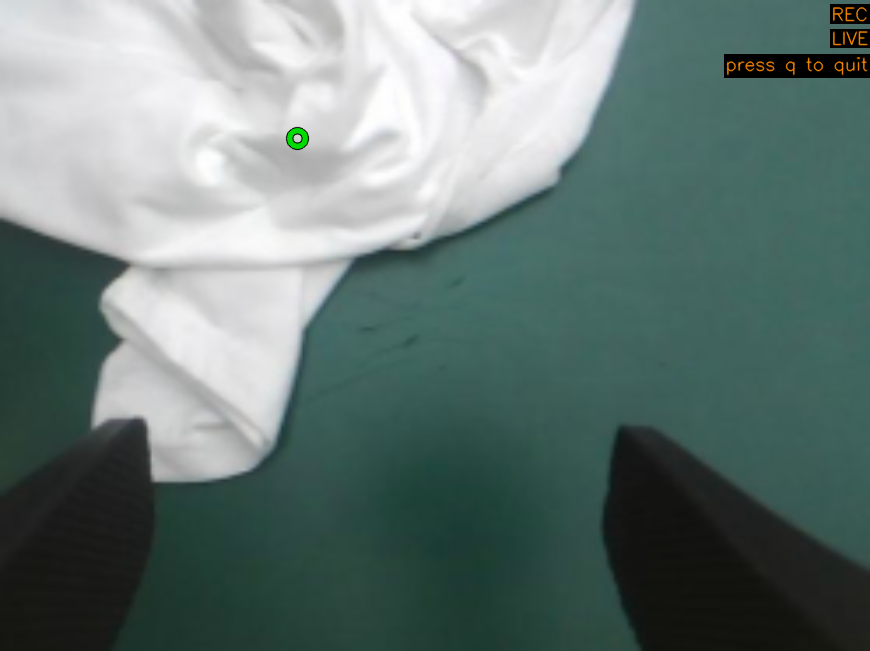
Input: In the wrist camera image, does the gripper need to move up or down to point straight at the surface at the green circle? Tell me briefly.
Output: The gripper should go up.
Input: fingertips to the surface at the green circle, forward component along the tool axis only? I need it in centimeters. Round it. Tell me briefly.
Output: 23 cm more.
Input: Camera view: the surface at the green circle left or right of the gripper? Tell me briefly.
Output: I'd say left.
